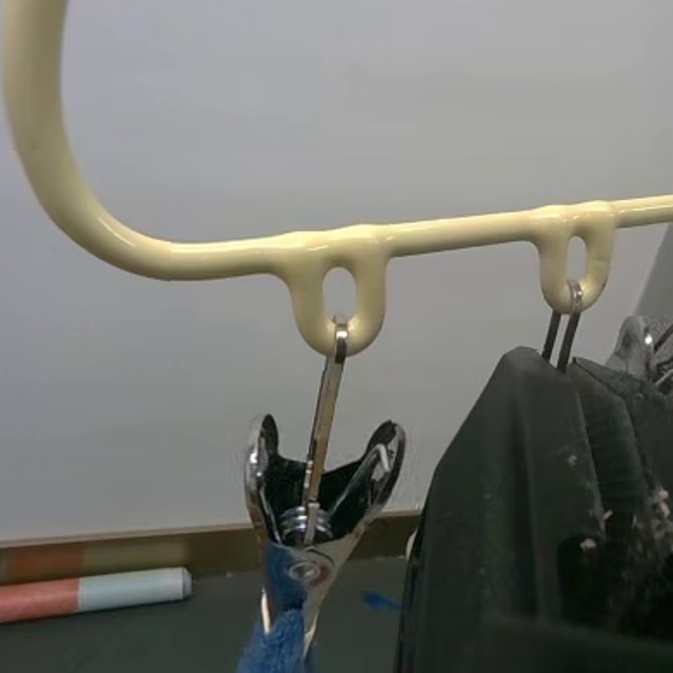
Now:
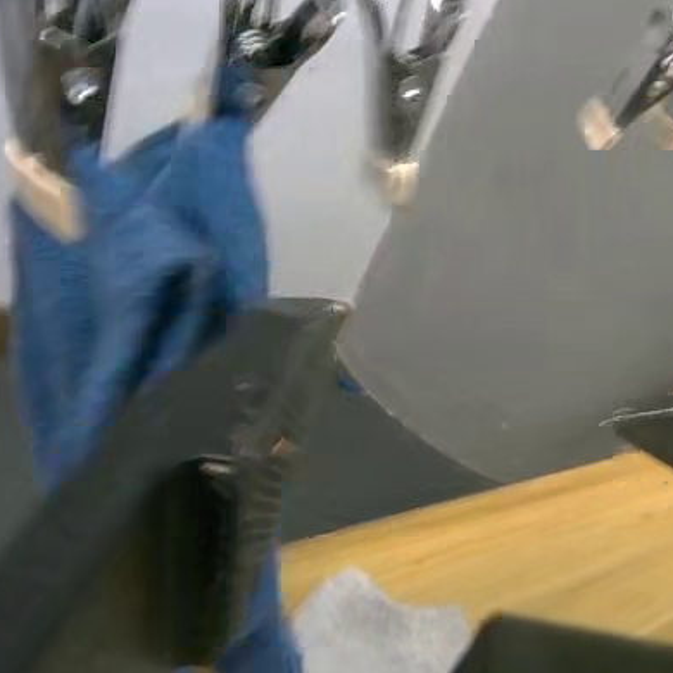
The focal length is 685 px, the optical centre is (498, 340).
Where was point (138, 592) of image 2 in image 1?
on the gripper
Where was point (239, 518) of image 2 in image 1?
on the gripper
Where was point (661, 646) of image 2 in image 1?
on the gripper
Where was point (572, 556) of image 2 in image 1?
out of view
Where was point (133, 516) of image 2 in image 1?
on the gripper
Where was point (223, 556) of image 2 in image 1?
on the gripper
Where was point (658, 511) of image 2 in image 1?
out of view
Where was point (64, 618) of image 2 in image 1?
on the gripper
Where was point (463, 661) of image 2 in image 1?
on the gripper
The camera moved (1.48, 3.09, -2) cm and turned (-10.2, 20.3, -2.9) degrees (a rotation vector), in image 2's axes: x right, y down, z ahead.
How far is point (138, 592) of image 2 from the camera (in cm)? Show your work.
In image 1: it moves with the camera, so can't triangulate
Depth ≈ 6.6 cm
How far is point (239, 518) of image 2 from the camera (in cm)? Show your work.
In image 1: it moves with the camera, so can't triangulate
Depth ≈ 6.7 cm
